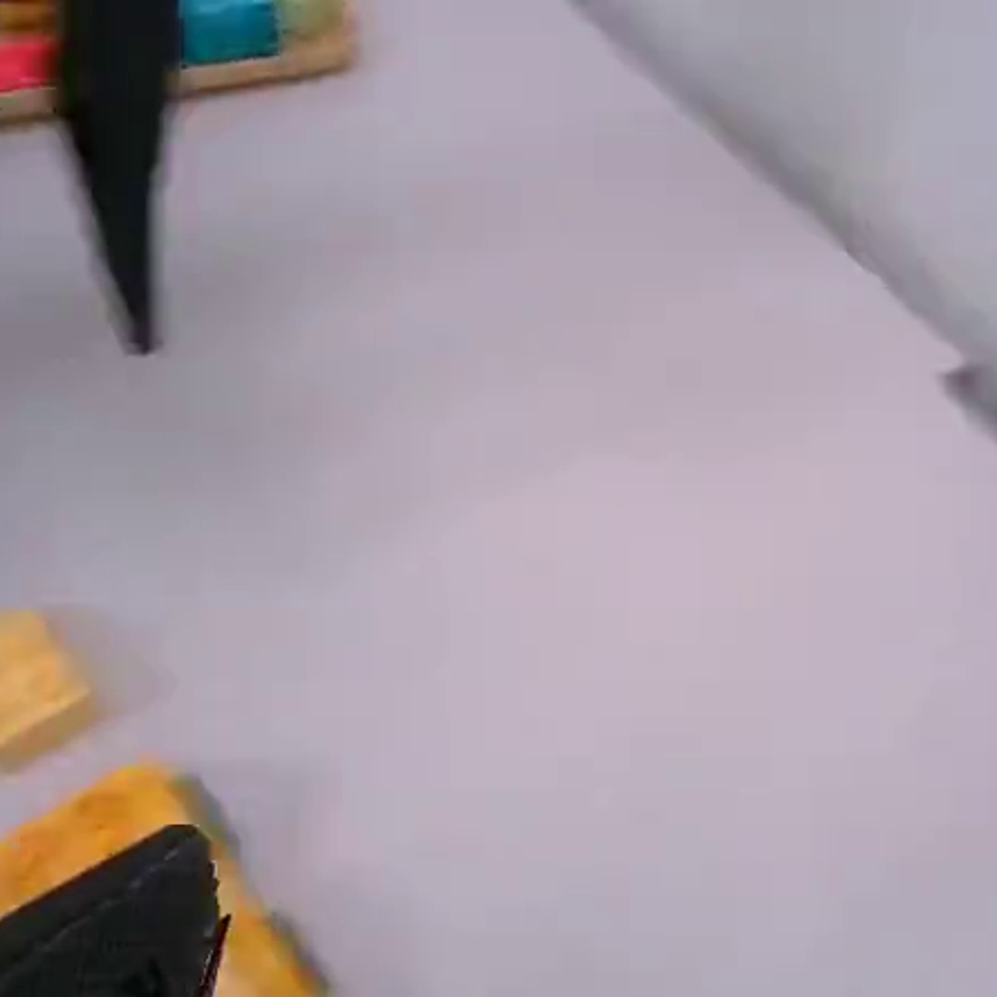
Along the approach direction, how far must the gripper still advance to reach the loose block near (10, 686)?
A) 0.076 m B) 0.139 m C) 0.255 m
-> B
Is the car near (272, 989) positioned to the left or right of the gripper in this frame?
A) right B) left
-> B
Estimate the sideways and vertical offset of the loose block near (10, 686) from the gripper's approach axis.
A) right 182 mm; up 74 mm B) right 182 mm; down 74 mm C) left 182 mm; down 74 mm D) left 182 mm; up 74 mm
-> C
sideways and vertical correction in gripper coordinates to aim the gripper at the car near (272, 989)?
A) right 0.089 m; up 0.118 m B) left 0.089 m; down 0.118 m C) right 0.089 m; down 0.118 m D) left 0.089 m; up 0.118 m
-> B
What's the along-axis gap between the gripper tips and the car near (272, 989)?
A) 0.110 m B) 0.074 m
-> B
